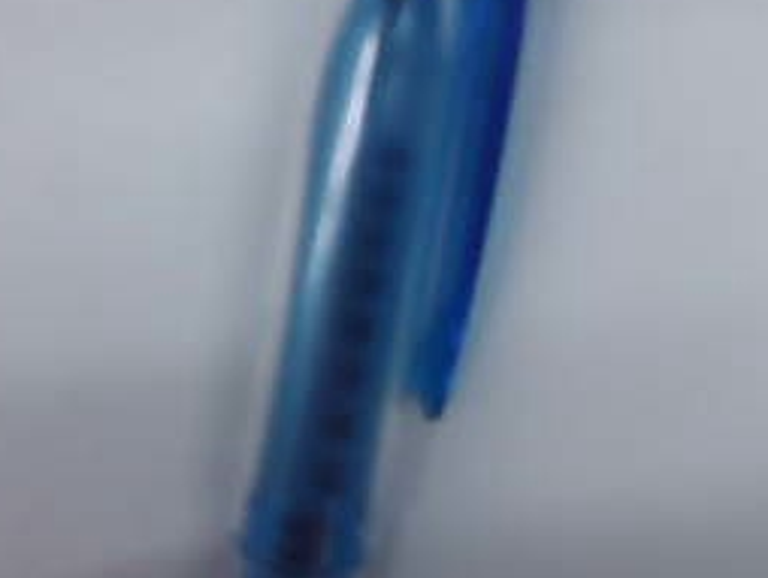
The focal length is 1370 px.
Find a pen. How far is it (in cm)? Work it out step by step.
Pixel: (328, 518)
Edge pixels: (281, 333), (460, 363)
Size in the image = √((460 - 281)² + (363 - 333)²) = 181 px
Real size ≈ 1.6 cm
Depth = focal length · real size / size in the image = 1370 · 1.6 / 181 = 12.1 cm
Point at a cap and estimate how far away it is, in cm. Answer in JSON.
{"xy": [430, 34], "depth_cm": 11.0}
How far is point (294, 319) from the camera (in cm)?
11.8
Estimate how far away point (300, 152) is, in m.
0.124
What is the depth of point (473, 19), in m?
0.110
